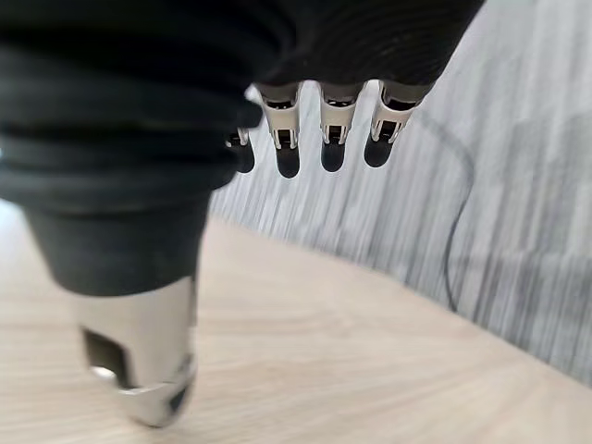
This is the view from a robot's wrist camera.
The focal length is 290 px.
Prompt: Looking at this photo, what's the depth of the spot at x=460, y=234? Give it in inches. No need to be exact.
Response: 26in.

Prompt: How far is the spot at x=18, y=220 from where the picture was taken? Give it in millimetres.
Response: 210mm or so.

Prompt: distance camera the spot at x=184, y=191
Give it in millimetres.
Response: That's 57mm.

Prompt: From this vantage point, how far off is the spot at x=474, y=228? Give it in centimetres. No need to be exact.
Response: About 64cm.

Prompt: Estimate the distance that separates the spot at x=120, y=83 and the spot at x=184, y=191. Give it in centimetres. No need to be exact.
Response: 2cm or so.

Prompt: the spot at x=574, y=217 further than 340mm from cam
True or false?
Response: True.

